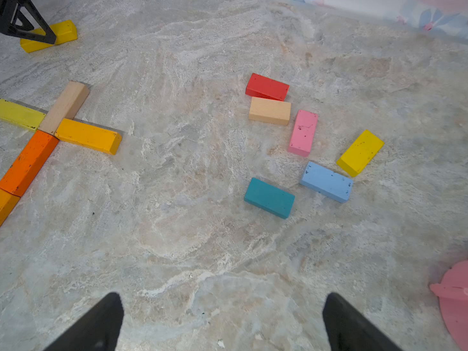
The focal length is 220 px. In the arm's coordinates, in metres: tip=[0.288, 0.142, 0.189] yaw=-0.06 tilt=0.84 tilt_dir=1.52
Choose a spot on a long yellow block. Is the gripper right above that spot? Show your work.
Long yellow block: at (102, 139)
Spot straight below the gripper: (228, 285)
Offset right in the image ≈ -0.179 m
Offset up in the image ≈ 0.176 m
Image right, in the arm's axes = (cos(yaw), sin(yaw)) = (cos(-0.06), sin(-0.06)) = (0.998, -0.060)
Image up, in the arm's axes = (-sin(yaw), cos(yaw)) = (0.060, 0.998)
Move = offset right · image right + offset up · image up = -0.179 · (0.998, -0.060) + 0.176 · (0.060, 0.998) = (-0.168, 0.186) m
Target = tip + move = (0.288, 0.142) + (-0.168, 0.186) = (0.120, 0.328) m
Distance to move = √((-0.168)² + 0.186²) = 0.251 m
Lined up (within 0.02 m)? 0.251 ≥ 0.02, so no
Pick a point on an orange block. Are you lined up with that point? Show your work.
Orange block: at (15, 182)
Spot straight below the gripper: (228, 285)
Offset right in the image ≈ -0.288 m
Offset up in the image ≈ 0.116 m
Image right, in the arm's axes = (cos(yaw), sin(yaw)) = (cos(-0.06), sin(-0.06)) = (0.998, -0.060)
Image up, in the arm's axes = (-sin(yaw), cos(yaw)) = (0.060, 0.998)
Move = offset right · image right + offset up · image up = -0.288 · (0.998, -0.060) + 0.116 · (0.060, 0.998) = (-0.280, 0.133) m
Target = tip + move = (0.288, 0.142) + (-0.280, 0.133) = (0.008, 0.275) m
Distance to move = √((-0.280)² + 0.133²) = 0.310 m
Lined up (within 0.02 m)? 0.310 ≥ 0.02, so no
